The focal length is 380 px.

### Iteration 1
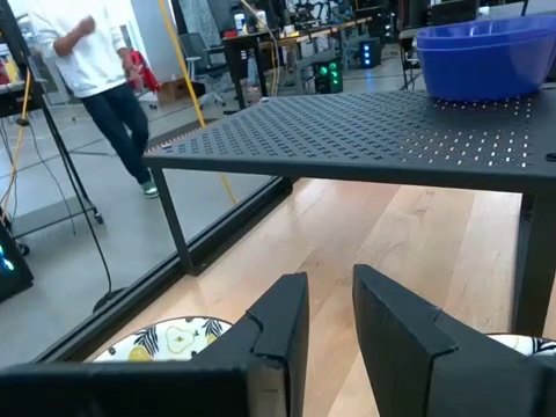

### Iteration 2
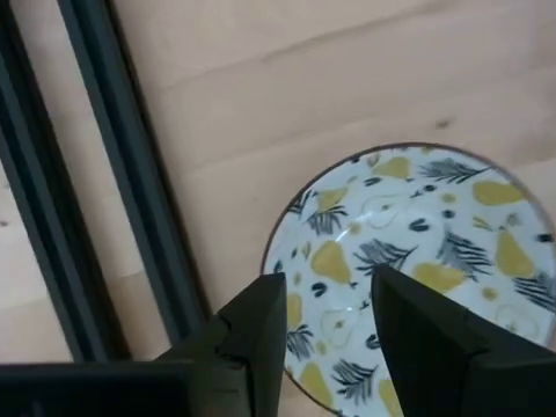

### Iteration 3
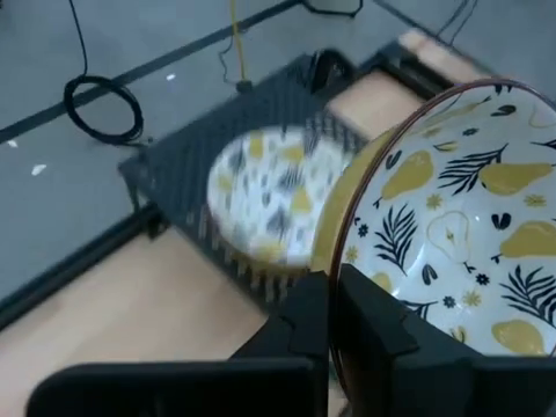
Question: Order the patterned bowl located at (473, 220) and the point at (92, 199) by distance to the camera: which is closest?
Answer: the patterned bowl located at (473, 220)

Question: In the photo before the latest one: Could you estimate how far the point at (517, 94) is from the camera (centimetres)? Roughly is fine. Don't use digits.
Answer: nineteen centimetres

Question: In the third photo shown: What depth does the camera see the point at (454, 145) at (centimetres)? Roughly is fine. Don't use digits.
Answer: fourteen centimetres

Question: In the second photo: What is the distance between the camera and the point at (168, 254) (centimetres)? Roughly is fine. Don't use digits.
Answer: nineteen centimetres

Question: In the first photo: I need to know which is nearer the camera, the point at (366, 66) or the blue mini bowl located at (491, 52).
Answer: the blue mini bowl located at (491, 52)

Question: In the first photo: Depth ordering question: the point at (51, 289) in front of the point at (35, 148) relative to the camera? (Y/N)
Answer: Y

